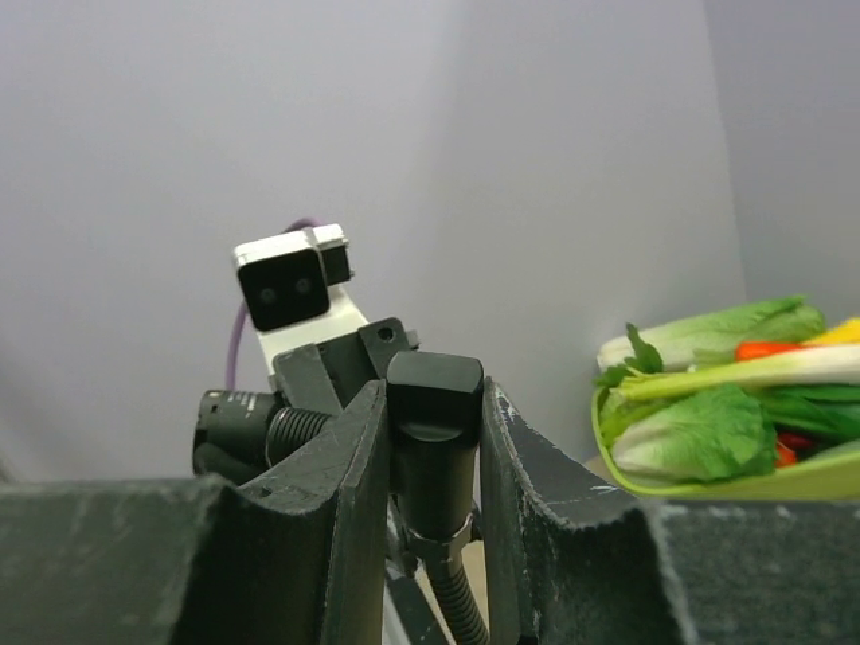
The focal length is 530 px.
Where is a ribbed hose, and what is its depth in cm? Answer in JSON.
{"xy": [449, 585], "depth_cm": 17.4}
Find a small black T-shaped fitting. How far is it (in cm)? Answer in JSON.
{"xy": [434, 389], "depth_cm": 13.1}
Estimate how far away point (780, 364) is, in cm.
61.8
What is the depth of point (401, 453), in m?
0.136
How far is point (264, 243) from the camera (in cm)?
26.7
